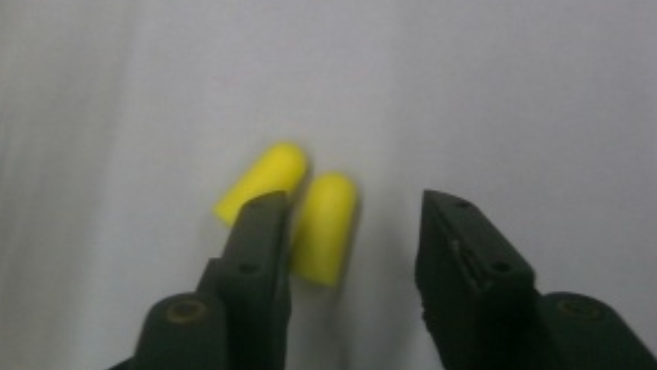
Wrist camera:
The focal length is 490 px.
Quick question, how long is the small yellow foam plug located at (326, 220)? Use inches. No need to be exact. Format: JSON
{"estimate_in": 1}
